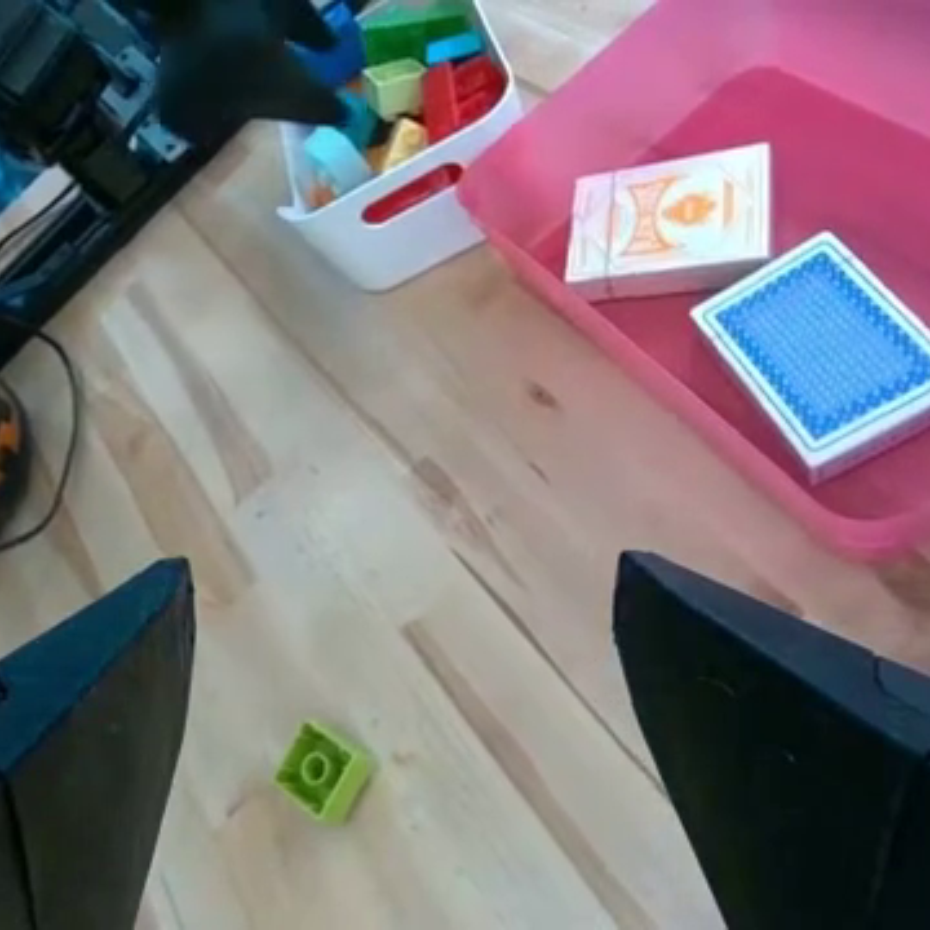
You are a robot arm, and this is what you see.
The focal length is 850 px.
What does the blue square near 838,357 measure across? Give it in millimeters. approximately 57 mm
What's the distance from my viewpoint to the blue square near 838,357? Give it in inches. approximately 13.1 in
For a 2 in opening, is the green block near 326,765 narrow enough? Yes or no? yes
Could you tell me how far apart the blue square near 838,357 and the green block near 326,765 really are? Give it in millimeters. approximately 272 mm
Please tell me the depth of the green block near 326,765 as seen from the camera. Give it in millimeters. approximately 371 mm
